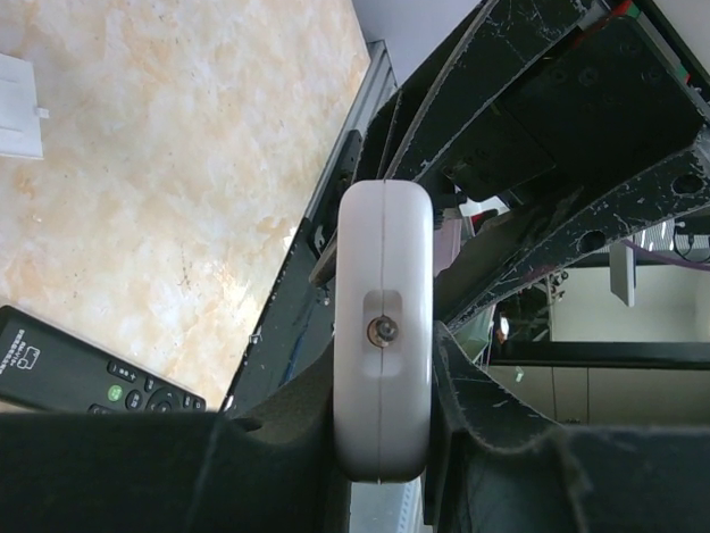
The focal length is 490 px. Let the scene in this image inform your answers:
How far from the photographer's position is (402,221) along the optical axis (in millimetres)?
87

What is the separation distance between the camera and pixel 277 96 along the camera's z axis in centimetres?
47.9

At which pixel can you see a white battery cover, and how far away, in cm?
[1,100], 24.9 cm

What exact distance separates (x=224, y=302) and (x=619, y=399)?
5002mm

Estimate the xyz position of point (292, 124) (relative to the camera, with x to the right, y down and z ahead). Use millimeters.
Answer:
(-63, -144, 505)

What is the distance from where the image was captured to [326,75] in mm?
580

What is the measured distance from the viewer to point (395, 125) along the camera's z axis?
182 millimetres

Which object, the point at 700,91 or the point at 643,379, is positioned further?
the point at 643,379

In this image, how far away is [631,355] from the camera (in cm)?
435.9

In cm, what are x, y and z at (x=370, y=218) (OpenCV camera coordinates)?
(0.3, -0.9, 8.8)

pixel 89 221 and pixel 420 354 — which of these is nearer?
pixel 420 354

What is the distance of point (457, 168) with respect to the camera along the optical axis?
198 millimetres

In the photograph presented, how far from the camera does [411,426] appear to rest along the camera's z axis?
83 millimetres

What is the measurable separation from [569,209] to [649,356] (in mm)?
4962

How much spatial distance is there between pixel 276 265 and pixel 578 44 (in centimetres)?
36.5

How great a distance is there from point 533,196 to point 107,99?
25.8cm

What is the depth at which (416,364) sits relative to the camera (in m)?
0.08

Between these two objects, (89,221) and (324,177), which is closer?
(89,221)
